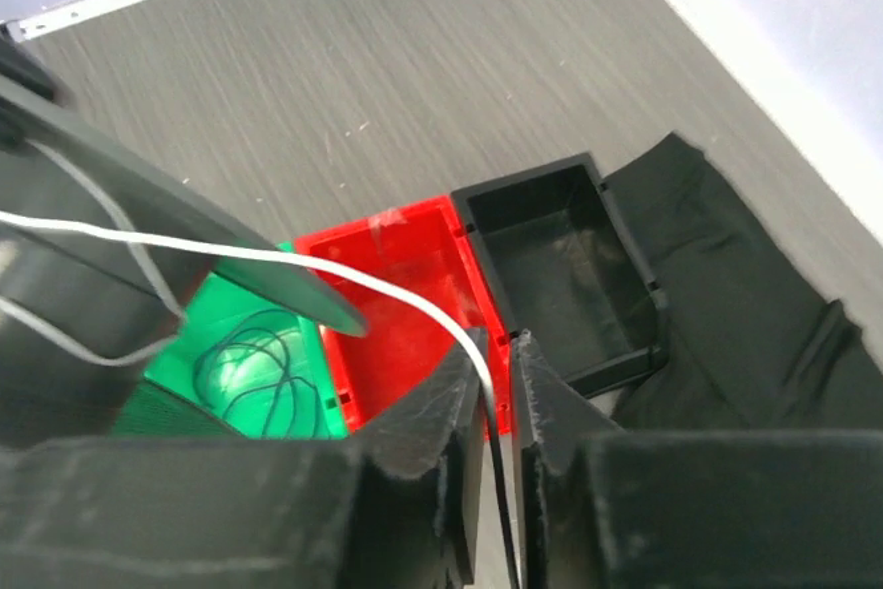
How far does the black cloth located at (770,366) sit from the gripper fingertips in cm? ~39.7 centimeters
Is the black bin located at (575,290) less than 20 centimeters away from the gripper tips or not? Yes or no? No
